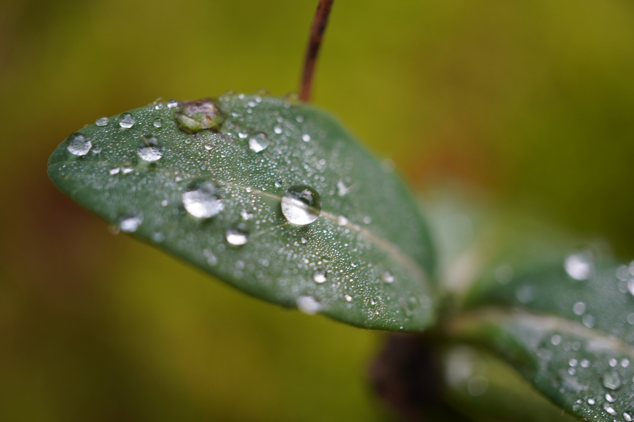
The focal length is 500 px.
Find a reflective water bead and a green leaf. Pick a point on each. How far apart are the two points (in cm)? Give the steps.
Reflective water bead: at (301, 204), depth ≈ 2.8 cm
Green leaf: at (242, 211), depth ≈ 2.5 cm
Difference in the image plane ≈ 0.3 cm
Depth difference = 2.8 - 2.5 = 0.3 cm
Total distance = √(difference in the image plane² + depth difference²) = √(0.3² + 0.3²) = 0.4 cm
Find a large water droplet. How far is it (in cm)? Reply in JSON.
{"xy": [202, 200], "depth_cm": 2.5}
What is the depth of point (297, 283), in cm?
2.4
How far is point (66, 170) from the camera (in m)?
0.024
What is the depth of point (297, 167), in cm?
3.0
